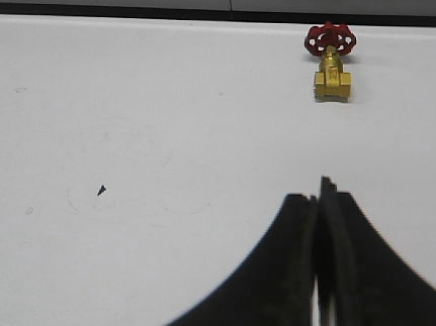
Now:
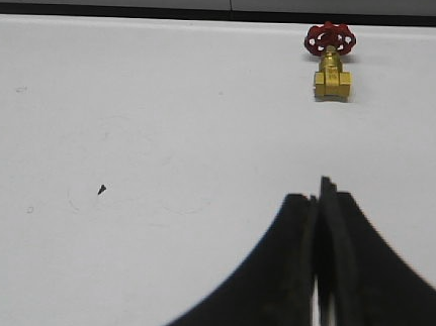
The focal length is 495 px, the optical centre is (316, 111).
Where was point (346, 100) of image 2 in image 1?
[346, 100]
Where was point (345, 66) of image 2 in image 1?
[345, 66]
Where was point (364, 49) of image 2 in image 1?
[365, 50]
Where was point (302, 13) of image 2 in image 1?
[303, 13]
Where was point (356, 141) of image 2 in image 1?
[357, 142]
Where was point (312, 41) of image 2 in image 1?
[312, 42]
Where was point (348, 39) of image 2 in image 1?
[348, 40]
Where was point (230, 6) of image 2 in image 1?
[230, 6]
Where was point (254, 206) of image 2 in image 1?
[254, 207]
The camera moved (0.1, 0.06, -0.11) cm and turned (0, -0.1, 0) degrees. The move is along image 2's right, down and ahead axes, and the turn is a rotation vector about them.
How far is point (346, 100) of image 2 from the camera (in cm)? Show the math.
Same point in image 1: (346, 100)
Lens distortion: small
With the camera's turn undone = (346, 100) rotated by (0, 0.1, 0) degrees = (347, 100)
Shift in x = 347 - 346 = 1 px, too small to triangulate
Depth ≈ 48.2 cm
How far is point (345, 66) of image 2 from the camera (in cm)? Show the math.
Same point in image 1: (345, 66)
Lens distortion: small
With the camera's turn undone = (345, 66) rotated by (0, 0.1, 0) degrees = (346, 66)
Shift in x = 346 - 345 = 1 px, too small to triangulate
Depth ≈ 51.7 cm
